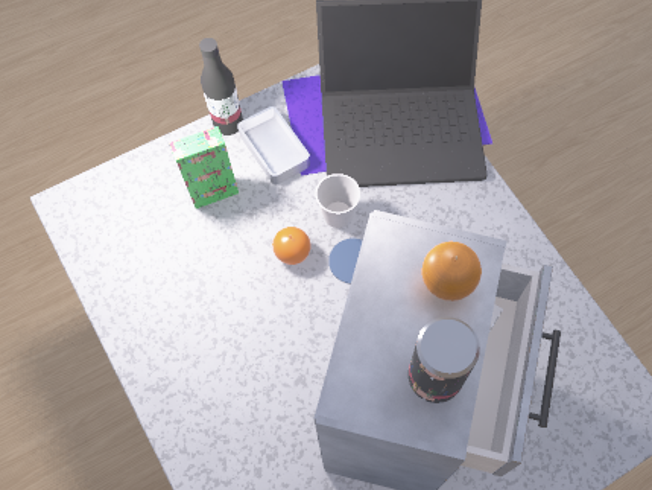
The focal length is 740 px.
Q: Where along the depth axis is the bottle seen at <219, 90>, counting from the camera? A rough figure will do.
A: About 4 ft.
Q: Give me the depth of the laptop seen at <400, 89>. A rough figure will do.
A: 5 ft or so.
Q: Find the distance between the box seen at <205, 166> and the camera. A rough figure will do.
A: About 4 ft from the camera.
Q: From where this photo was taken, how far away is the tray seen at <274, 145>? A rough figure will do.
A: I'd estimate 5 ft.
